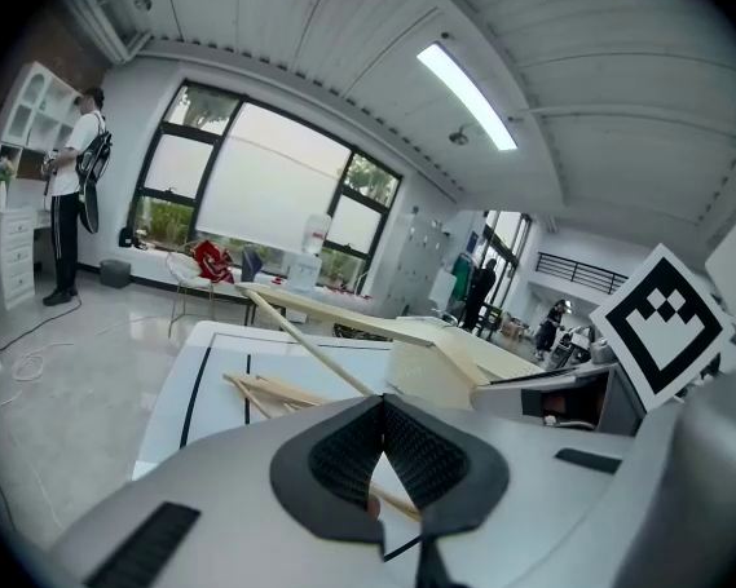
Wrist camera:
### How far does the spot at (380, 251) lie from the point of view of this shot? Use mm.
About 3115 millimetres.

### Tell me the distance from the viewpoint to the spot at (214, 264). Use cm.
About 142.6 centimetres.

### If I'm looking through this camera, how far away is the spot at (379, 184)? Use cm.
About 297.3 centimetres.

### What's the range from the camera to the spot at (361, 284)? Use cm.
About 334.2 centimetres.

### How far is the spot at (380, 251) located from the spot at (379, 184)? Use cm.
About 113.1 centimetres.

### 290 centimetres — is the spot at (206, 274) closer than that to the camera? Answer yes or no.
Yes.

